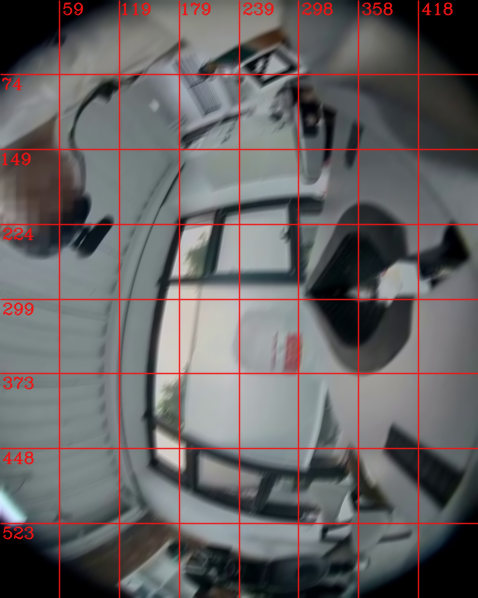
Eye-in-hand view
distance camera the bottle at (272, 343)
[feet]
around 1.6 ft
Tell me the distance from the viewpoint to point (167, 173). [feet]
around 5.6 ft
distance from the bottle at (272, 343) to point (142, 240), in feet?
around 5.7 ft
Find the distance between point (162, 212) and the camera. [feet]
around 5.2 ft
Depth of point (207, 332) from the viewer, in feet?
around 4.2 ft
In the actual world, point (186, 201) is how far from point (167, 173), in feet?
around 3.3 ft
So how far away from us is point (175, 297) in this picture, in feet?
around 5.0 ft
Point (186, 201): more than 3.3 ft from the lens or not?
yes
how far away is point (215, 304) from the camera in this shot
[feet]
around 4.3 ft
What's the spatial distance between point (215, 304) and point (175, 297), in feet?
around 1.8 ft
